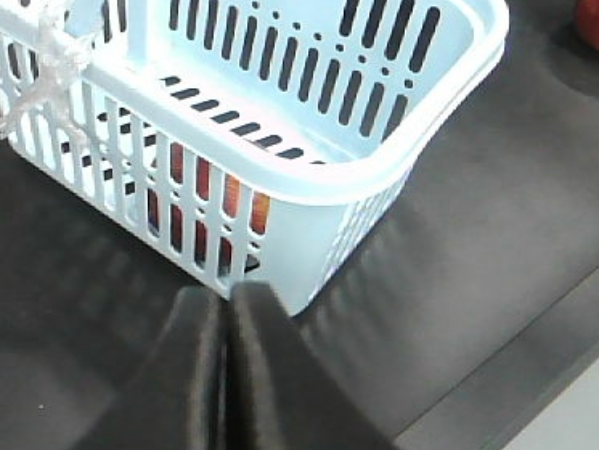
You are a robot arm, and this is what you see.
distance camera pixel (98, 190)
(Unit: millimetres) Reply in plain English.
I'd say 444 mm.
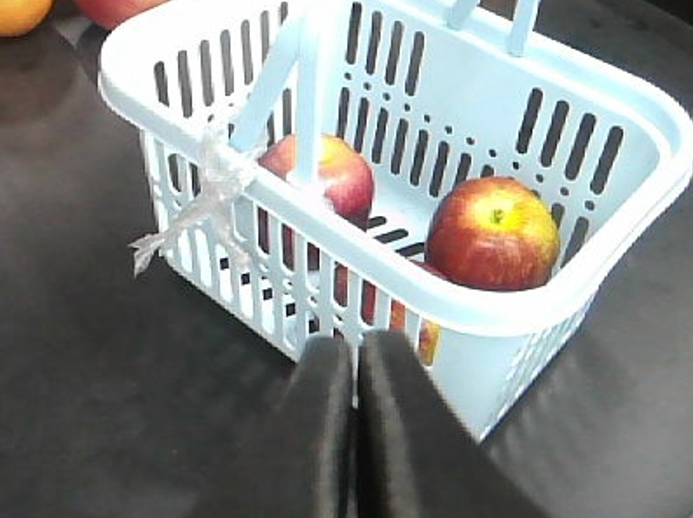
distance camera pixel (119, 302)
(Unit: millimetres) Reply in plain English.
I'd say 509 mm.
